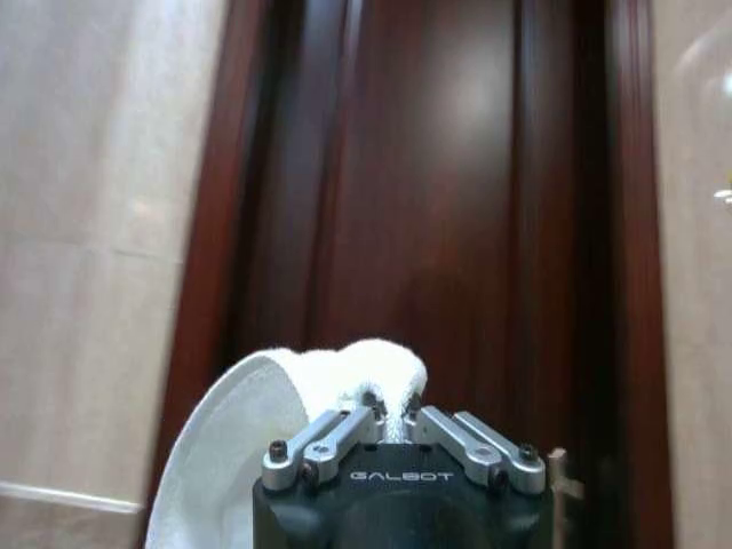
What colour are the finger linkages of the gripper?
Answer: The finger linkages are silver.
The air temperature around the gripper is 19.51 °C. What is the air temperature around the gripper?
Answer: 19.51 °C
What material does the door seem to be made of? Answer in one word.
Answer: Wood
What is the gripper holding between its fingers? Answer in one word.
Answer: Towel
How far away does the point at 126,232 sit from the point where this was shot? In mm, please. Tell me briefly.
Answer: 626mm or so.
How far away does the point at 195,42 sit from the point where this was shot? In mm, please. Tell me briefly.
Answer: About 696mm.
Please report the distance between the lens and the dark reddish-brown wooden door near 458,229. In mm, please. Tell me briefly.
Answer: 763mm from the camera.
